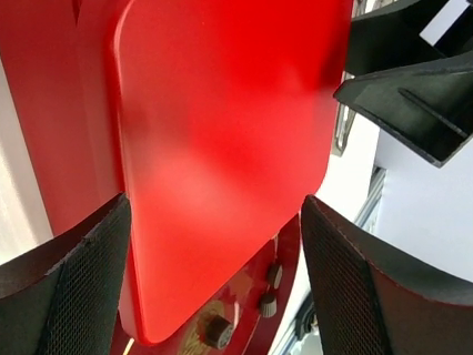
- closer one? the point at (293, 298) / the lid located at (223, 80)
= lid located at (223, 80)
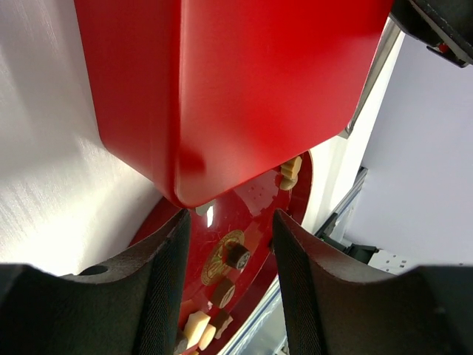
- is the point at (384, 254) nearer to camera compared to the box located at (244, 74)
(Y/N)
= N
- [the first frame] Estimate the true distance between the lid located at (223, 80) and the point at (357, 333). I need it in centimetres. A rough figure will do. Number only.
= 11
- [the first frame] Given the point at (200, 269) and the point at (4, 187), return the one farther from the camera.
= point at (200, 269)
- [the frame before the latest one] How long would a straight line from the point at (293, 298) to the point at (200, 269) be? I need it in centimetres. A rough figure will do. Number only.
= 46
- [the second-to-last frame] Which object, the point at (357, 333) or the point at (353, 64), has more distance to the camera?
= point at (353, 64)
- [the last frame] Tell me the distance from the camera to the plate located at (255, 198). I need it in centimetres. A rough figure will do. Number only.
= 32
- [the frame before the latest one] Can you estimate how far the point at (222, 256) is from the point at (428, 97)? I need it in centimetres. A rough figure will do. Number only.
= 14
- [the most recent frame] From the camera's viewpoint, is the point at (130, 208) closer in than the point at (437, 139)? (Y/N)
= Y
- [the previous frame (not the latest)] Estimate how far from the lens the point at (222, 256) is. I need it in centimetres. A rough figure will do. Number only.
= 23
